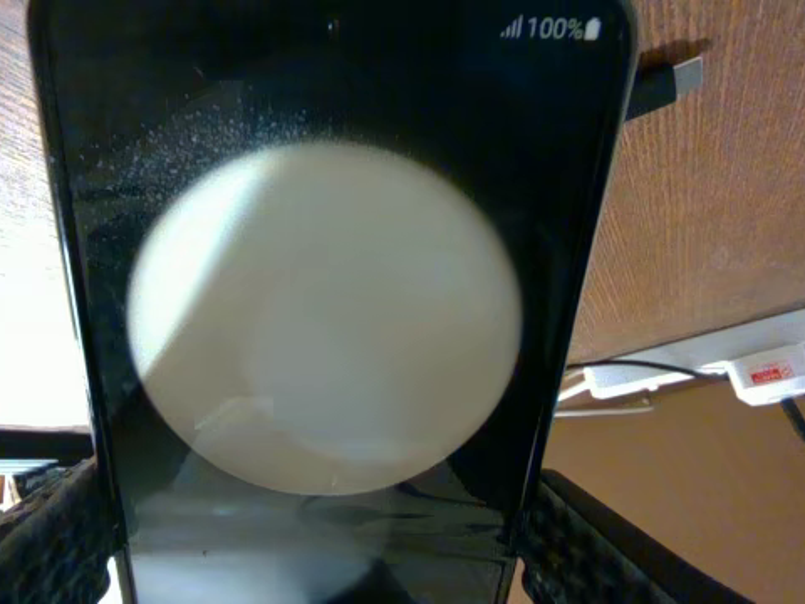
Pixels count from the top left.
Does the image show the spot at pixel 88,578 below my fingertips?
Yes.
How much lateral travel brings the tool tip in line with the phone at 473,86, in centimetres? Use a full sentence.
Laterally, the phone at 473,86 lies away from the gripper tips by 1.7 centimetres to the right.
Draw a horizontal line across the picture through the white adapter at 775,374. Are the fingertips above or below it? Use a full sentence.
In the picture, the fingertips are below the white adapter at 775,374.
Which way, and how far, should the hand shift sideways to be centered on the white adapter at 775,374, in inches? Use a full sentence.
To line the gripper up with the white adapter at 775,374, it needs to move 13.0 inches to the right.
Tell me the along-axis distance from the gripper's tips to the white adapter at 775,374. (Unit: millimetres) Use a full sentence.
The approach depth from the fingertips to the white adapter at 775,374 is about 263 millimetres.
